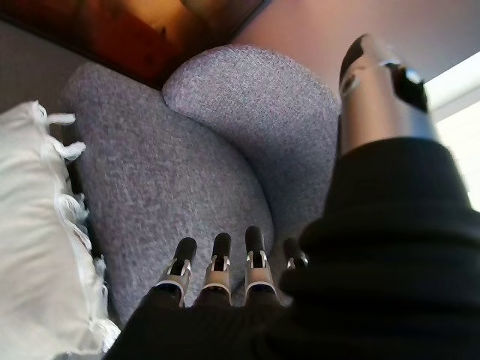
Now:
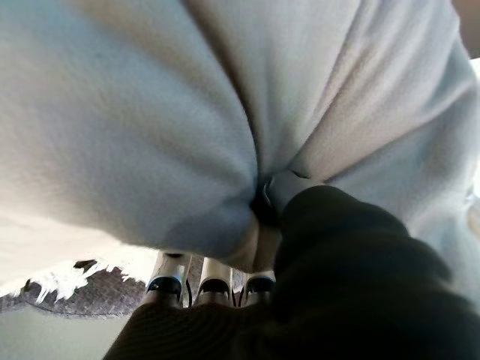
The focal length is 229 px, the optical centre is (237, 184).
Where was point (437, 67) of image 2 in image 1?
out of view
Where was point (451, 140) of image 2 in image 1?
out of view
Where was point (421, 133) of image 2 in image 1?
out of view
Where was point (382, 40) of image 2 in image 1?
out of view
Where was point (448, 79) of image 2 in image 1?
out of view
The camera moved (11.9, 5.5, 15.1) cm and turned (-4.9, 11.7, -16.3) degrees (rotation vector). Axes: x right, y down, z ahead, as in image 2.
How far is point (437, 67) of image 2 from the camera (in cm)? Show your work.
In image 1: out of view, so can't triangulate
Depth by eye ≈ 8.7 cm
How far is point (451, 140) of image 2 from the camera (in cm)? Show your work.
In image 1: out of view, so can't triangulate
Depth by eye ≈ 9.6 cm
